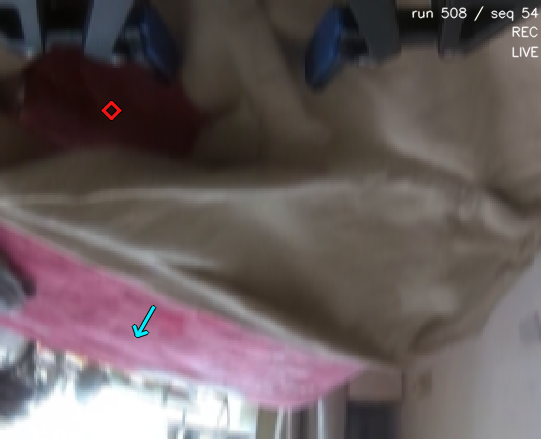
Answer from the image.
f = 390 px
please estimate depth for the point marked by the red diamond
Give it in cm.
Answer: 18.6 centimetres.
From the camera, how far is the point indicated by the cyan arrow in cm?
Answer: 48.4 centimetres.
